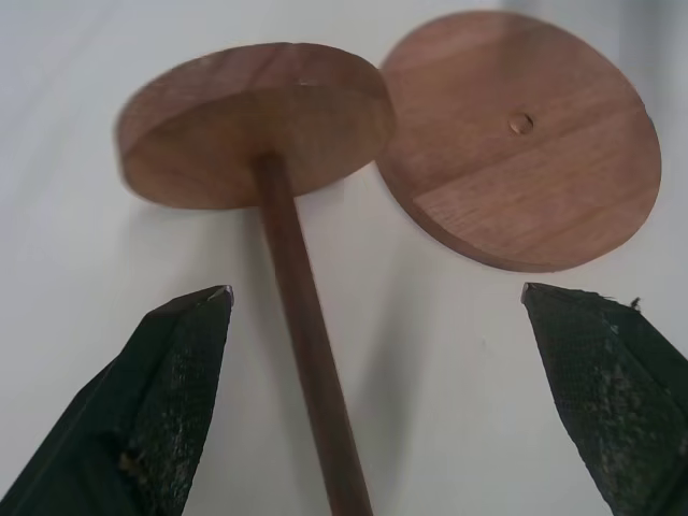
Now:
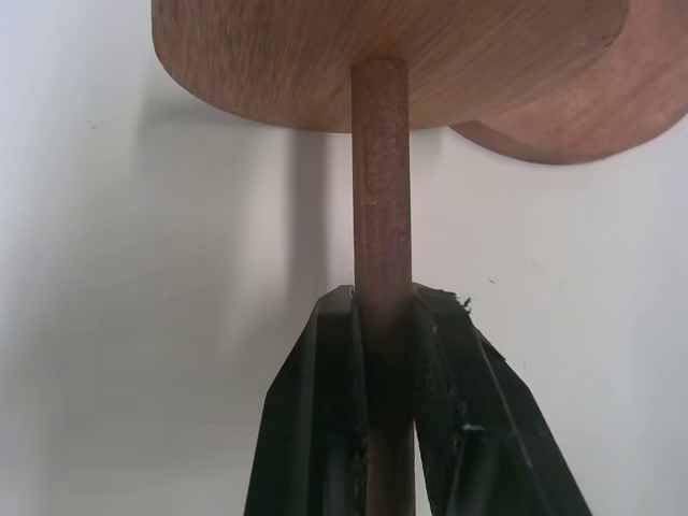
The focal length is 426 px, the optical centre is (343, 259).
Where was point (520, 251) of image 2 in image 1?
[470, 332]
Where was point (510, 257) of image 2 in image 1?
[460, 336]
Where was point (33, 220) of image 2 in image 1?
[117, 249]
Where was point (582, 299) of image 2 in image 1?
[523, 383]
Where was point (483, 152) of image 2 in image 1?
[447, 252]
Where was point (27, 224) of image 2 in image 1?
[113, 250]
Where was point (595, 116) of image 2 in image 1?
[538, 236]
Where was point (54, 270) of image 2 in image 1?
[120, 283]
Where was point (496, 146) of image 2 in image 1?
[456, 248]
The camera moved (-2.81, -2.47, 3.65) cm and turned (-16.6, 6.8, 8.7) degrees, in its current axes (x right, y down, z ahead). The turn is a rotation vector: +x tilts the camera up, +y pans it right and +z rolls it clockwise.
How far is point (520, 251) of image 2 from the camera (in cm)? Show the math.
In image 1: (470, 332)
Lens distortion: small
Corrected for the turn = (470, 332) rotated by (16.6, -6.8, -8.7) degrees = (416, 192)
Parallax in x = 416 − 520 = -104 px
Pixels from centre = 416 − 343 = 73 px
Depth = (focal length × move right − pixels from centre × move ahead) / parallax = (426 × (-2.81) − 73 × 3.65) / (-104) = (-1197.06 − 266.45) / (-104) = -1463.51 / (-104) = 14.1 cm
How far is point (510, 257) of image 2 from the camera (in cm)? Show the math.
In image 1: (460, 336)
Lens distortion: small
Corrected for the turn = (460, 336) rotated by (16.6, -6.8, -8.7) degrees = (407, 197)
Parallax in x = 407 − 510 = -103 px
Pixels from centre = 407 − 343 = 64 px
Depth = (focal length × move right − pixels from centre × move ahead) / parallax = (426 × (-2.81) − 64 × 3.65) / (-103) = (-1197.06 − 233.6) / (-103) = -1430.66 / (-103) = 13.9 cm
